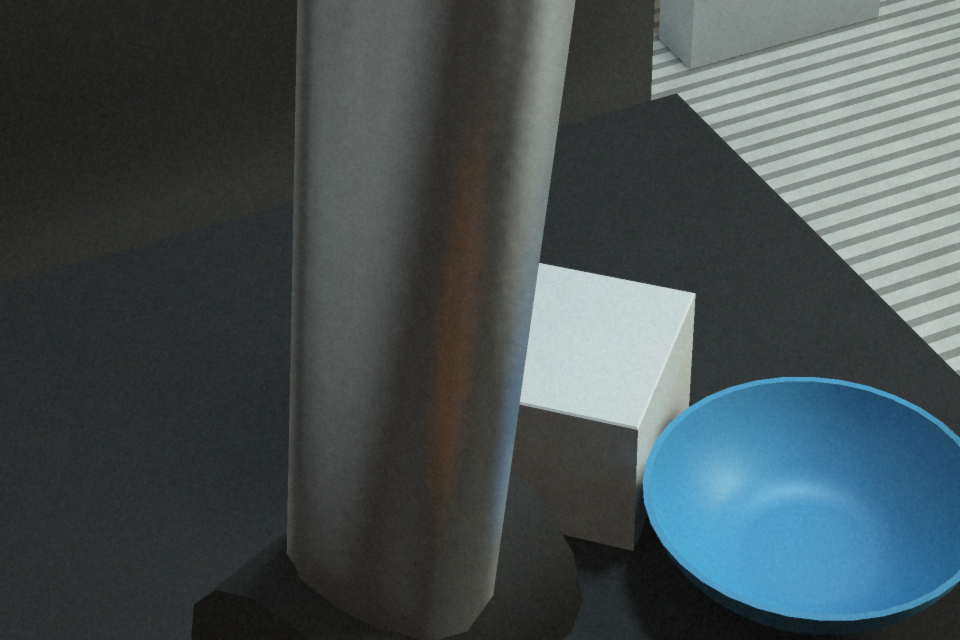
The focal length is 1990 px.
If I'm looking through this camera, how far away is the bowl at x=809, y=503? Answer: 848mm
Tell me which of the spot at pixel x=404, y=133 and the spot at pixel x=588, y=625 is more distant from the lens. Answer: the spot at pixel x=588, y=625
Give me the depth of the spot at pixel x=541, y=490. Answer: 830mm
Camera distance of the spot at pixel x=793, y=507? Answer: 847mm
